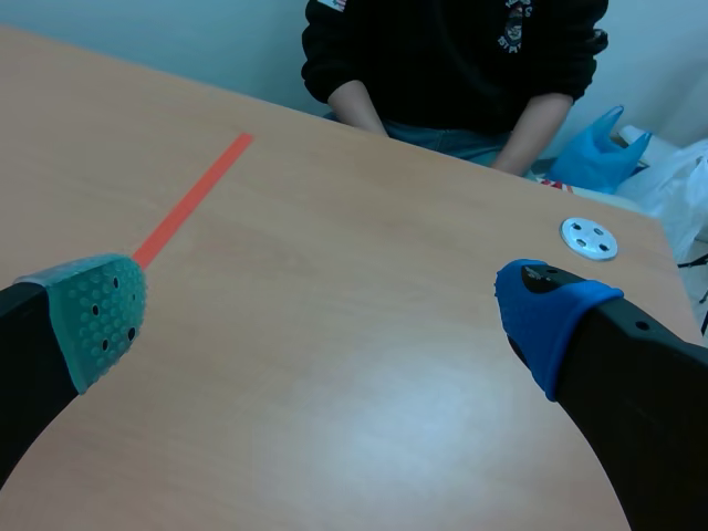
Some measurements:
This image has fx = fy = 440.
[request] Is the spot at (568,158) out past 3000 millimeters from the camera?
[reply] no
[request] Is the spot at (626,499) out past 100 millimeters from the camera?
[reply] no
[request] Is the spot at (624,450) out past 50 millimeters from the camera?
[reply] yes
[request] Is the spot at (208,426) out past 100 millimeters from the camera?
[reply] yes
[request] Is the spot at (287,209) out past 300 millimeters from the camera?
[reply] yes
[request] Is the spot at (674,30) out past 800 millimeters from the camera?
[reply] yes
